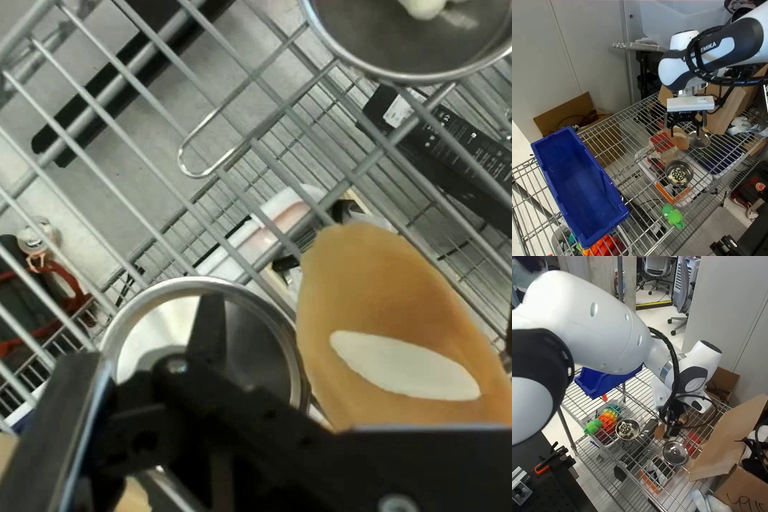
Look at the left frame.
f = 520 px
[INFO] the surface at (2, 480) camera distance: 0.080 metres
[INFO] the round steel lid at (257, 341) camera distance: 0.250 metres
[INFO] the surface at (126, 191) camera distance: 1.021 metres
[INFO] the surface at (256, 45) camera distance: 0.947 metres
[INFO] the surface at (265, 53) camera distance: 0.943 metres
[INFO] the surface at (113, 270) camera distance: 1.030 metres
